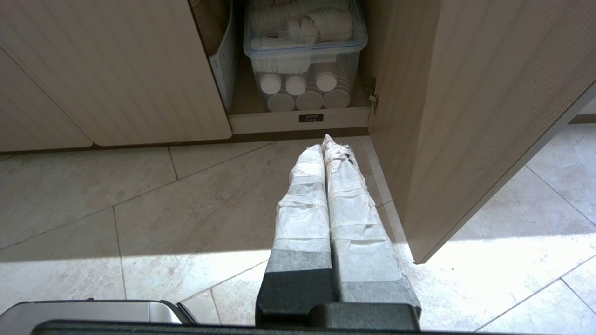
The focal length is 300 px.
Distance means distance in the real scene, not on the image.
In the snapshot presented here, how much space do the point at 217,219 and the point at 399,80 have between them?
574mm

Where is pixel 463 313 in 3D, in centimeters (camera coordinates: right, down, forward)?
(36.2, 32.0, 64.9)

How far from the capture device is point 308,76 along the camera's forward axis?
0.807m

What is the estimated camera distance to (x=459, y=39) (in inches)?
15.60

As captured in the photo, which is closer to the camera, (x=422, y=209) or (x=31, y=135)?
(x=422, y=209)

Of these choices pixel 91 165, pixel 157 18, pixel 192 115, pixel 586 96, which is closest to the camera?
pixel 586 96

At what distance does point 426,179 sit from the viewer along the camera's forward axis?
556 mm

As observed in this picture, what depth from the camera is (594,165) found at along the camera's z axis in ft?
2.785

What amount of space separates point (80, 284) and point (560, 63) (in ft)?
3.209

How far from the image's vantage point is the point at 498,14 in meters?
0.323

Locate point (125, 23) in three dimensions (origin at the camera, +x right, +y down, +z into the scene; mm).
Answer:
(-354, -296, 596)

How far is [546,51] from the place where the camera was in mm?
274

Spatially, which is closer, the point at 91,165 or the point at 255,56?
the point at 255,56

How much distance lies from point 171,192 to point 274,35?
532 mm

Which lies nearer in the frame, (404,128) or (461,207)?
(461,207)

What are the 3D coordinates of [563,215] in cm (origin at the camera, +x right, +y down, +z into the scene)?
(69.1, 12.2, 76.7)

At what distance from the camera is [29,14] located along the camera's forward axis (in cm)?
57.1

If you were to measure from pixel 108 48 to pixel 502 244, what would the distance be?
1.032m

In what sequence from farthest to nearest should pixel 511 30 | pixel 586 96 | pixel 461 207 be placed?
pixel 461 207 → pixel 511 30 → pixel 586 96

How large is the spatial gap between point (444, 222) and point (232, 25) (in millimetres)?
762

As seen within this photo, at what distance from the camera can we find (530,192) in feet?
2.654

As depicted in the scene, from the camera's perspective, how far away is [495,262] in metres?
0.708

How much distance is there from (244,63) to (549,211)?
0.992 m
